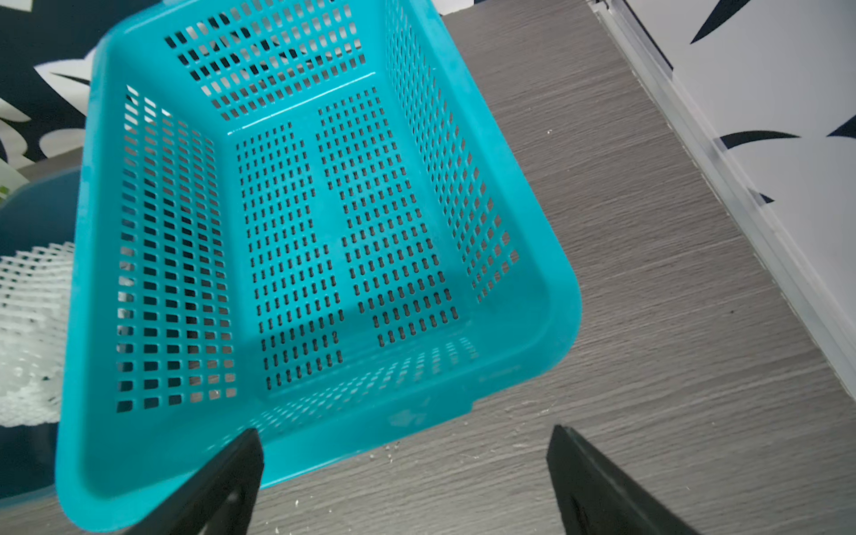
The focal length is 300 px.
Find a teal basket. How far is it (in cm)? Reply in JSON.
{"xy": [325, 281], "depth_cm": 26.5}
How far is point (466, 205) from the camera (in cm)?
20.5
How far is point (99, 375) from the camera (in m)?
0.167
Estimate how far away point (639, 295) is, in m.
0.223
